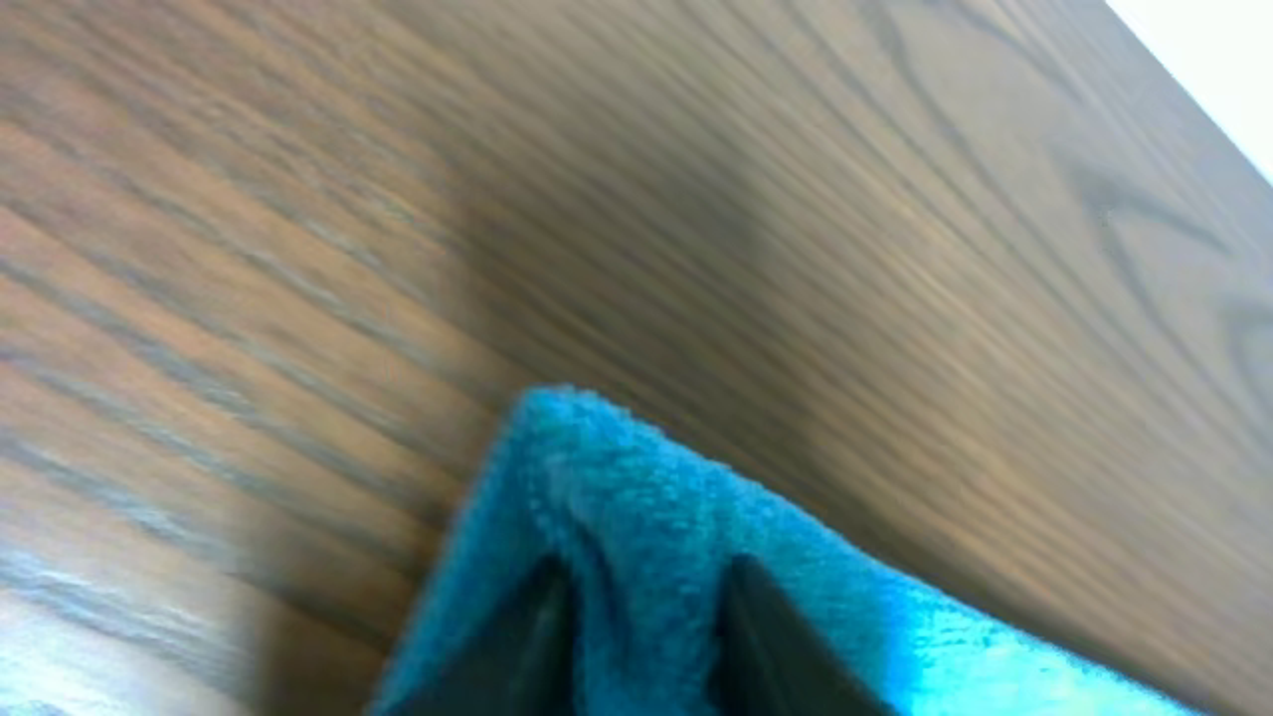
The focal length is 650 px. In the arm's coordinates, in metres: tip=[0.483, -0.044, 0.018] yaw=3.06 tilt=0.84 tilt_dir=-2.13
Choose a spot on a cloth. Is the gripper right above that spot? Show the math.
Cloth: at (599, 496)
Going straight down, the gripper lands at: (635, 587)
Offset right in the image ≈ -0.003 m
Offset up in the image ≈ 0.013 m
Image right, in the arm's axes = (cos(yaw), sin(yaw)) = (cos(3.06), sin(3.06)) = (-0.997, 0.082)
Image up, in the arm's axes = (-sin(yaw), cos(yaw)) = (-0.082, -0.997)
Move = offset right × image right + offset up × image up = -0.003 × (-0.997, 0.082) + 0.013 × (-0.082, -0.997) = (0.002, -0.013) m
New position = tip + move = (0.483, -0.044) + (0.002, -0.013) = (0.485, -0.057) m
Distance to move = √(0.002² + (-0.013)²) = 0.013 m
Lined up (within 0.02 m)? 0.013 < 0.02, so yes
